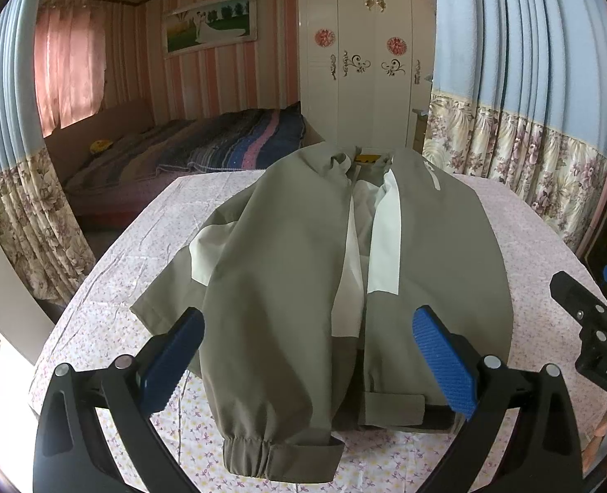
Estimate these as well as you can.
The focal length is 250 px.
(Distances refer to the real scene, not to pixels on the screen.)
The segment joining the spot at pixel (268, 53) and the spot at pixel (507, 319) has a length of 3.35 m.
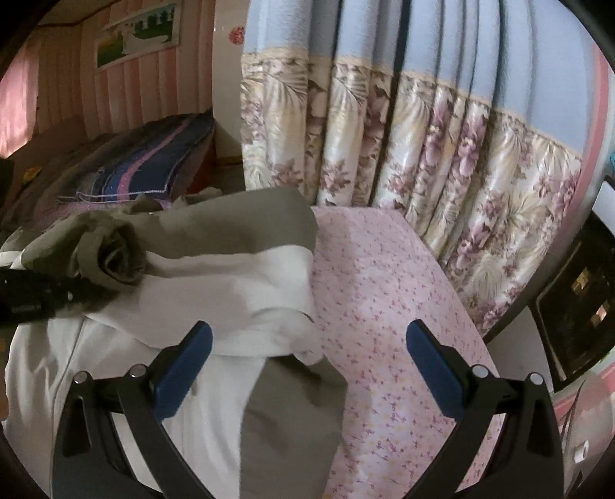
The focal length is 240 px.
The segment joining the spot at pixel (271, 417) and the spot at pixel (446, 254) has a length of 0.47 m.
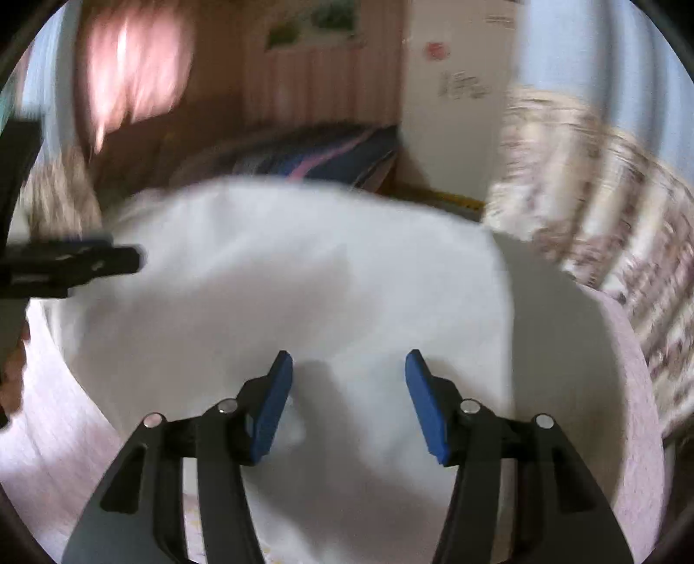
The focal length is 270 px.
The segment joining the spot at pixel (361, 114) and the spot at pixel (132, 180) has a length of 2.37 m.
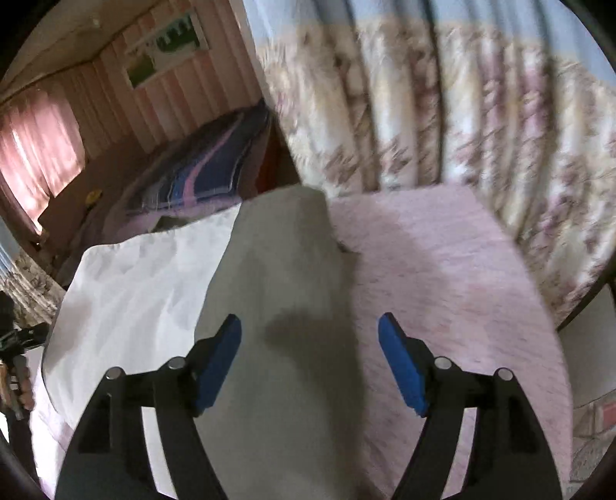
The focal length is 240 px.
The segment joining the spot at pixel (250, 177) and the spot at pixel (431, 239) has a length of 1.21 m.
